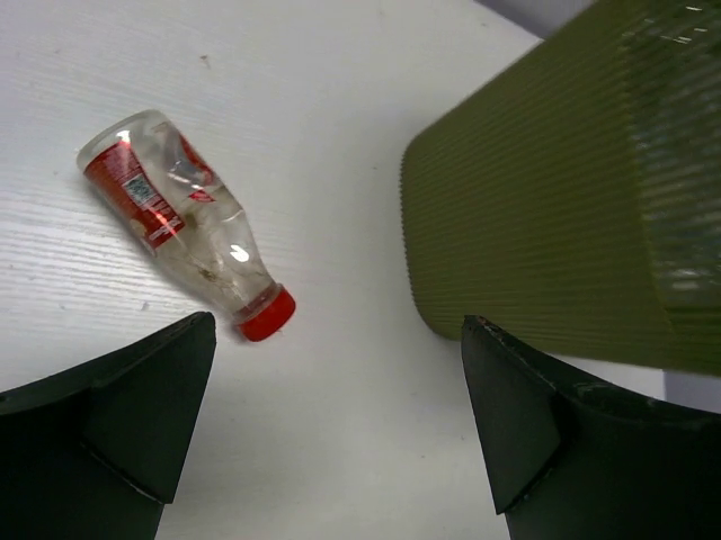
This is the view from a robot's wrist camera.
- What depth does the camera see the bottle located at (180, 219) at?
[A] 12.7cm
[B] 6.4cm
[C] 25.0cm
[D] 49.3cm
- C
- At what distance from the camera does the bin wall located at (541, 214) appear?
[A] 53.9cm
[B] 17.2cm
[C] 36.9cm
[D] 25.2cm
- D
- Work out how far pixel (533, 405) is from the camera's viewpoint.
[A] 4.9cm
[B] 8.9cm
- B
